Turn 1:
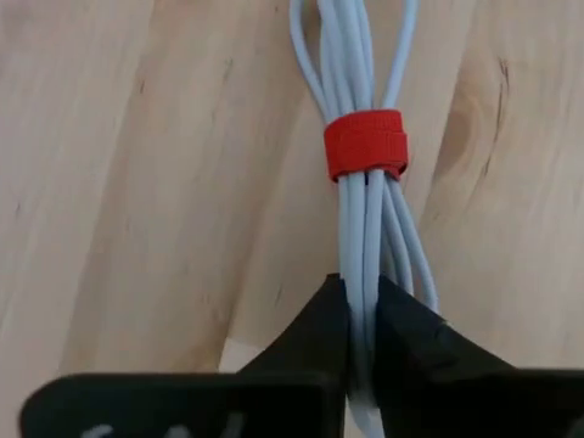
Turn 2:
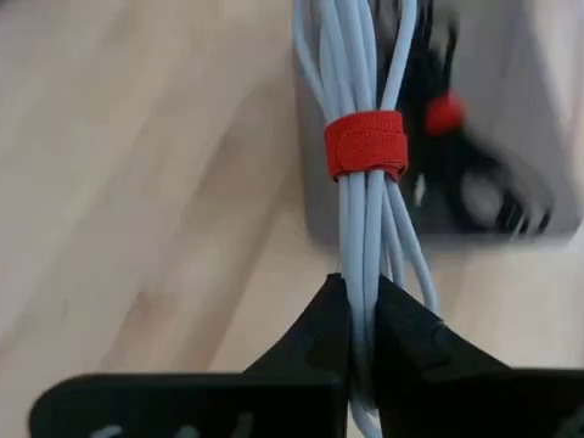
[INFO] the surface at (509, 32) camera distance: 13.7 in
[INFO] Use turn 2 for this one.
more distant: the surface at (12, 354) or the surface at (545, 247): the surface at (545, 247)
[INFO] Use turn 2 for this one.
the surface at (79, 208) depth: 8.6 in
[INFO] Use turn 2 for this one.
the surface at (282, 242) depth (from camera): 9.4 in
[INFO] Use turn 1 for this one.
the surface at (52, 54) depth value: 4.7 in
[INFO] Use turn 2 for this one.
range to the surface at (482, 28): 13.4 in
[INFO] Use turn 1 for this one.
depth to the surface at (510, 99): 4.2 in
